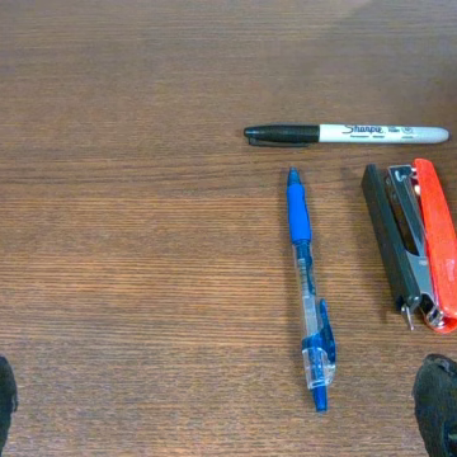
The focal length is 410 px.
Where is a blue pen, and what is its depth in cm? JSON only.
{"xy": [317, 338], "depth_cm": 20.0}
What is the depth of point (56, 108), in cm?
31.8
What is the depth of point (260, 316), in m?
0.217
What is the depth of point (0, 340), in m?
0.216
